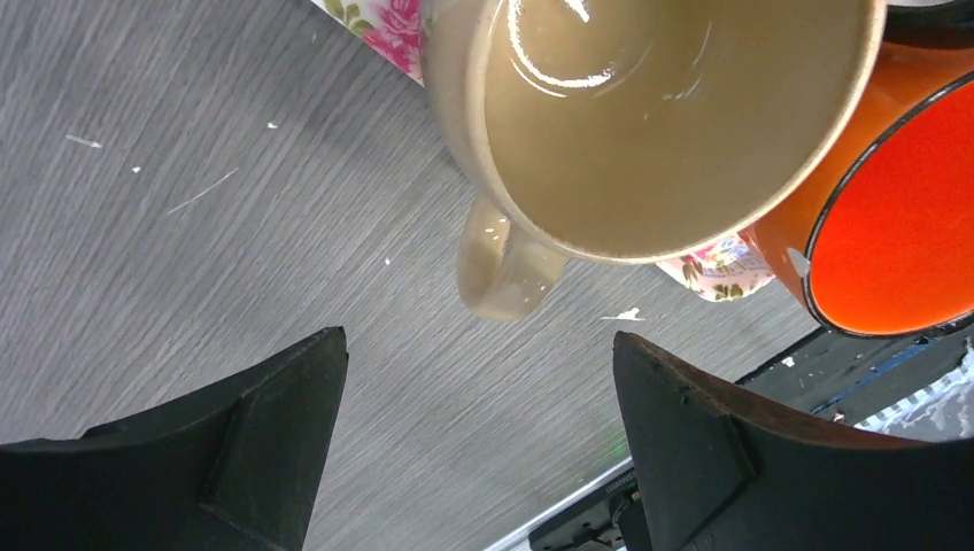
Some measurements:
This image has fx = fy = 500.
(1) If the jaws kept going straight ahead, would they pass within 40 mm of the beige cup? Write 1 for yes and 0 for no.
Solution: 0
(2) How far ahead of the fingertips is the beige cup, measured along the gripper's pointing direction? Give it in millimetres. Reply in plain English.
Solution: Approx. 55 mm.
